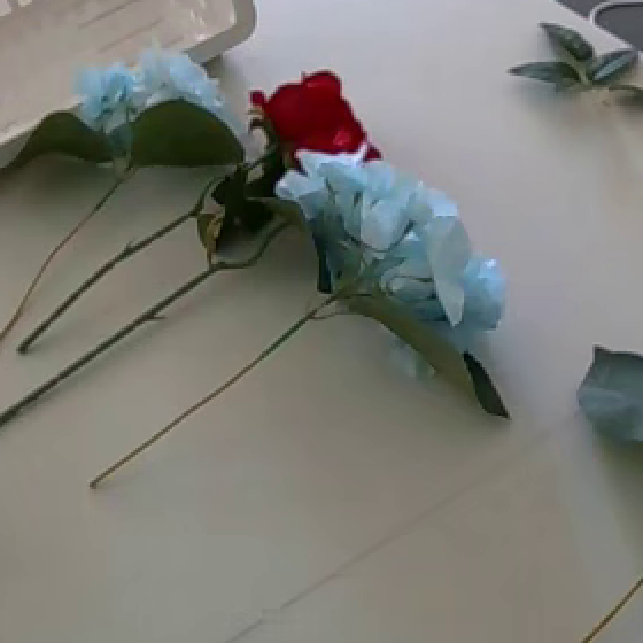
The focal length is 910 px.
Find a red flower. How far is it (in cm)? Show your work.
Pixel: (313, 113)
Edge pixels: (280, 144), (351, 106)
Apparent size = √((351 - 280)² + (144 - 106)²) = 81 px
Physical size ≈ 6.1 cm
Depth = focal length · physical size / apparent size = 910 · 6.1 / 81 = 68.5 cm
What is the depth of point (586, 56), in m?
0.75
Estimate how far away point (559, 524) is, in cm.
49.9
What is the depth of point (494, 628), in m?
0.47
